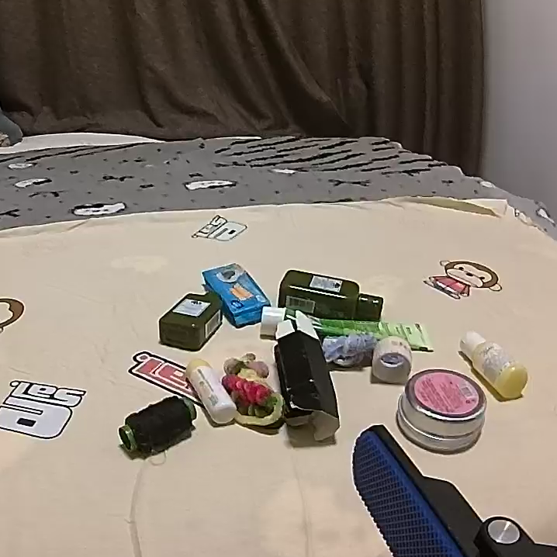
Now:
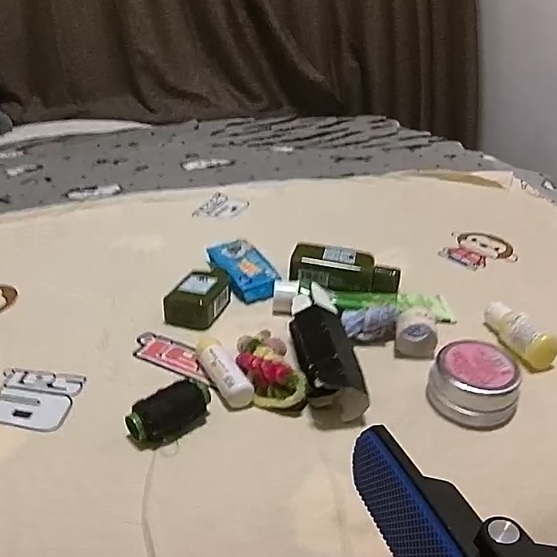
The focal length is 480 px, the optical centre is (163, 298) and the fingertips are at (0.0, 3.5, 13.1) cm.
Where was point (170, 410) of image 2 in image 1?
[160, 424]
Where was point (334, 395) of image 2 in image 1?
[309, 416]
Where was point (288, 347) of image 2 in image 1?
[271, 369]
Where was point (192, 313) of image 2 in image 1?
[185, 334]
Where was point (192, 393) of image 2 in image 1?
[180, 410]
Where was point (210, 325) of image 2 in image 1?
[201, 346]
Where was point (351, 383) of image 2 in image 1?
[323, 407]
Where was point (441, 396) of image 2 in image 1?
[408, 421]
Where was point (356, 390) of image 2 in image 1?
[327, 413]
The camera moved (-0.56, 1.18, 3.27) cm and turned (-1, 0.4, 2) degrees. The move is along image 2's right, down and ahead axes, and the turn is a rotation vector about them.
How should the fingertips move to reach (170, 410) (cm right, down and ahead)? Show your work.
Match in image 1: (160, 424)
Lens distortion: small
Corrected for the turn = (160, 424) rotated by (1, -0.4, -2) degrees = (161, 415)
Parallax in x = 161 - 170 = -9 px, too small to triangulate
Depth by eye ~ 28.0 cm
Right of the camera ~ 0.4 cm
Down from the camera ~ 6.7 cm
From the fingertips = (right, down, depth) - fingertips = (0.4, 6.7, 28.0) - (0.0, 3.5, 13.1) = (0.4, 3.2, 14.9) cm
Between the fingers? no
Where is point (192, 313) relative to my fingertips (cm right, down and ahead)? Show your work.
Match in image 1: (185, 334)
Lens distortion: small
Corrected for the turn = (185, 334) rotated by (1, -0.4, -2) degrees = (183, 325)
Parallax in y = 325 - 313 = 12 px
Pixels from centre = 325 - 298 = 27 px
Depth = (focal length * move down - pixels from centre * move ahead) / parallax = (480 * 1.18 - 27 * 3.27) / 12 = (566.4 - 88.29) / 12 = 478.11 / 12 = 39.8 cm
Right of the camera = (x - centre x) * depth / focal length = (192 - 163) * 39.8 / 480 = 2.4 cm
Down from the camera = (y - centre y) * depth / focal length = (313 - 298) * 39.8 / 480 = 1.2 cm
From the fingertips = (right, down, depth) - fingertips = (2.4, 1.2, 39.8) - (0.0, 3.5, 13.1) = (2.4, -2.3, 26.7) cm
Between the fingers? no
